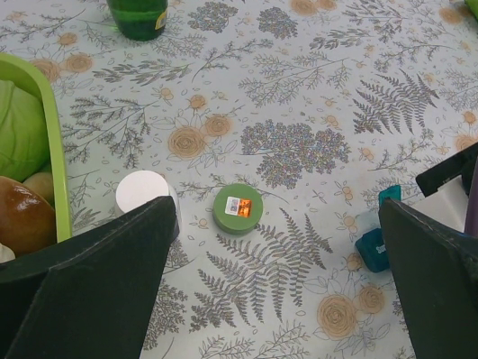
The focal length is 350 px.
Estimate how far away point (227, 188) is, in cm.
35.5
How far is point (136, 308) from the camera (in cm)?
11.3
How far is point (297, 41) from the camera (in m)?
0.49
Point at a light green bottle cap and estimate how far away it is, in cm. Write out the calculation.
Pixel: (239, 206)
Edges: (229, 232), (245, 185)
Size in the image = sqrt((245 - 229)^2 + (232 - 185)^2) = 50 px
Real size ≈ 5.0 cm
Depth = focal length * real size / size in the image = 350 * 5.0 / 50 = 35.0 cm
